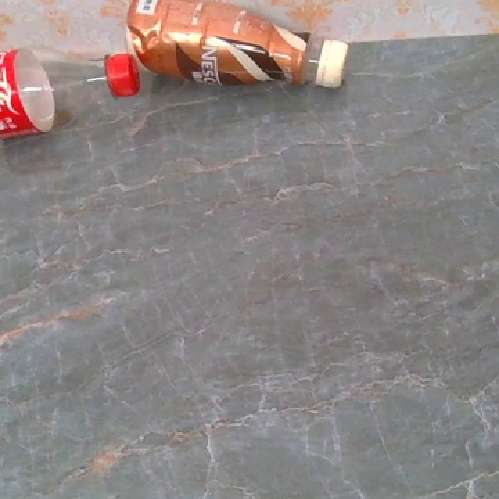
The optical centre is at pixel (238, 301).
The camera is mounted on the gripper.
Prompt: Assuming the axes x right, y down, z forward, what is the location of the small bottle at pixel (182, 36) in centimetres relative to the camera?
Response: (-4.1, -19.3, 39.3)

